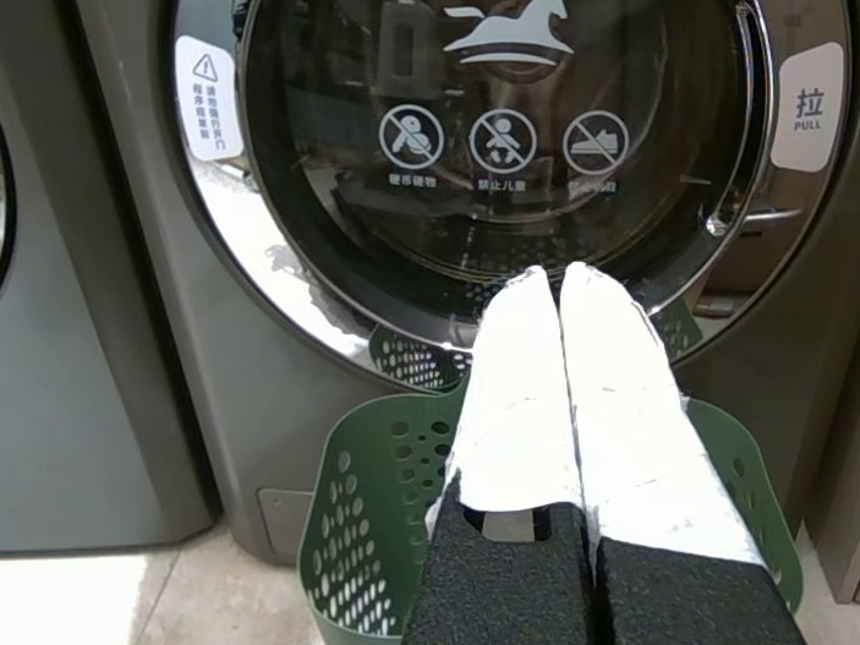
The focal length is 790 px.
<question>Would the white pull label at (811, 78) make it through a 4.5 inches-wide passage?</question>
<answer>Yes.</answer>
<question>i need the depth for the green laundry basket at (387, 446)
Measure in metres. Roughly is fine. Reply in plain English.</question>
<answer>The depth of the green laundry basket at (387, 446) is 0.76 metres.</answer>
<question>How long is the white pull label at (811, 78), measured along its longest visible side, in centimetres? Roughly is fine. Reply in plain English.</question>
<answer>The longest visible dimension of the white pull label at (811, 78) is 9 centimetres.</answer>
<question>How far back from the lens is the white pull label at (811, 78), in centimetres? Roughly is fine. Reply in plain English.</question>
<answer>The distance between the lens and the white pull label at (811, 78) is 58 centimetres.</answer>
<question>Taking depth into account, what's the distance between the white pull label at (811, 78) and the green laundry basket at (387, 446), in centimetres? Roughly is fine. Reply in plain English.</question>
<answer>The Euclidean distance from the white pull label at (811, 78) to the green laundry basket at (387, 446) measures 49 centimetres.</answer>
